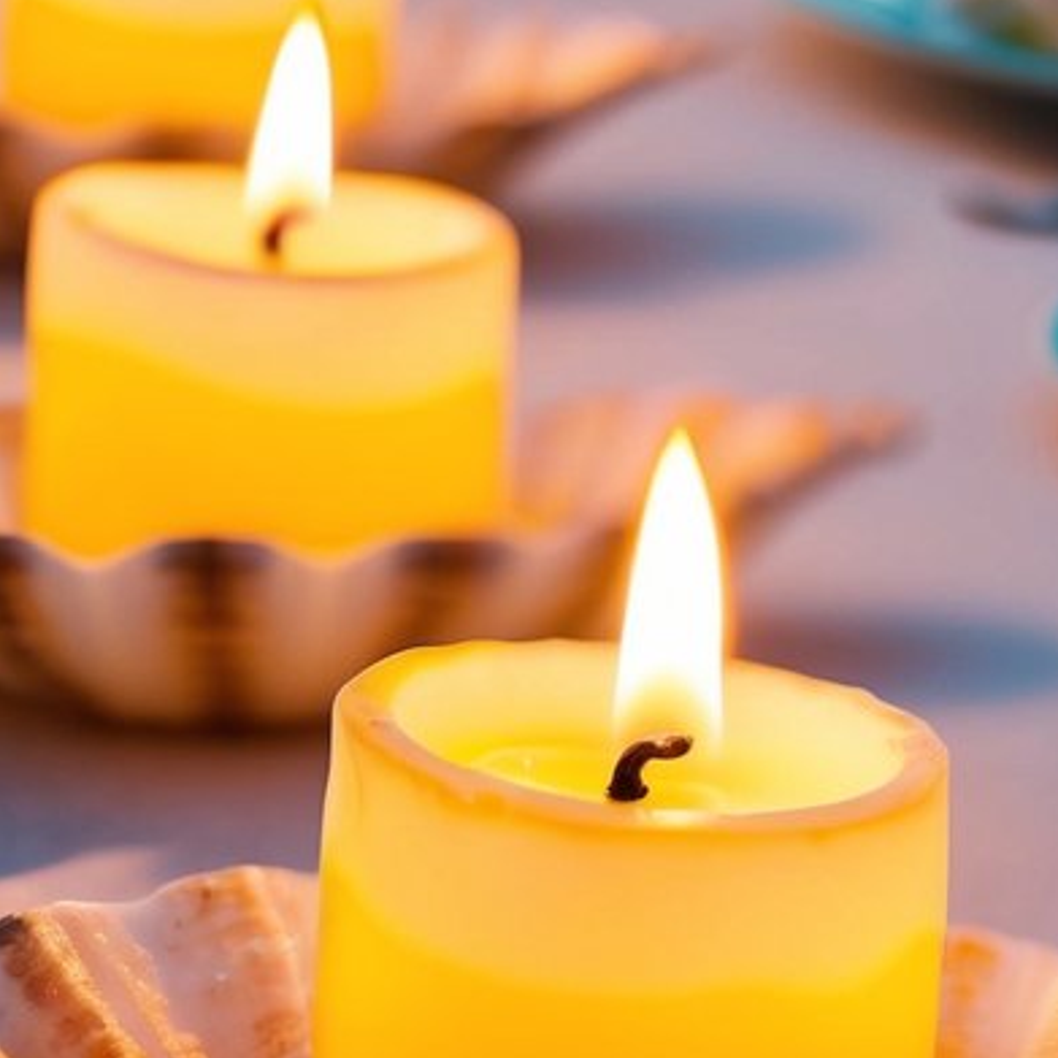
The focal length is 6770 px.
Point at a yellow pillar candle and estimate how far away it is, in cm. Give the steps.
Location: (631, 918)
Edges: (328, 826), (934, 1010)
Size in pixels = √((934 − 328)² + (1010 − 826)²) = 633 px
True size ≈ 5.2 cm
Depth = focal length × true size / size in pixels = 6770 × 5.2 / 633 = 55.6 cm
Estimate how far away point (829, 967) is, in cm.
55.6
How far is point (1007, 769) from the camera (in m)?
0.688
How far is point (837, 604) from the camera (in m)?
0.738
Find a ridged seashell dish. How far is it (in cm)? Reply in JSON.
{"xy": [201, 593], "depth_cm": 65.9}
